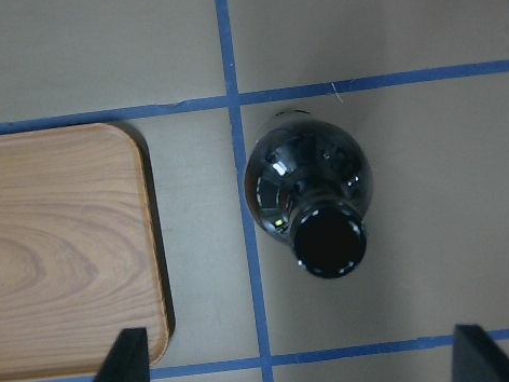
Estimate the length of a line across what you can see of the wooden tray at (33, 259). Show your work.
Actual size ≈ 22.7 cm
Edge pixels: (18, 133), (41, 377)
Apparent size = √((41 − 18)² + (377 − 133)²) = 245 px
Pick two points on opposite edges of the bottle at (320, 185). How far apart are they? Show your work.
Actual size ≈ 6.9 cm
Edge pixels: (272, 236), (358, 147)
Apparent size = √((358 − 272)² + (236 − 147)²) = 124 px
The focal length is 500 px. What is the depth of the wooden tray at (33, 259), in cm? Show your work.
Depth = focal length × actual size / apparent size = 500 × 22.7 / 245 = 46.3 cm
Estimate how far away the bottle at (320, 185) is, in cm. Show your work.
Depth = focal length × actual size / apparent size = 500 × 6.9 / 124 = 27.8 cm
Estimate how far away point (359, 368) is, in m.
0.46
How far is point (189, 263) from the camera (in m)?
0.45
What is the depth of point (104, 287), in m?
0.45
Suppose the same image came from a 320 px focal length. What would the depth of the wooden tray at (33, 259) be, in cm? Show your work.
Depth = focal length × actual size / apparent size = 320 × 22.7 / 245 = 29.6 cm
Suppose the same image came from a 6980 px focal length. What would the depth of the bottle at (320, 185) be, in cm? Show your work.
Depth = focal length × actual size / apparent size = 6980 × 6.9 / 124 = 388.4 cm
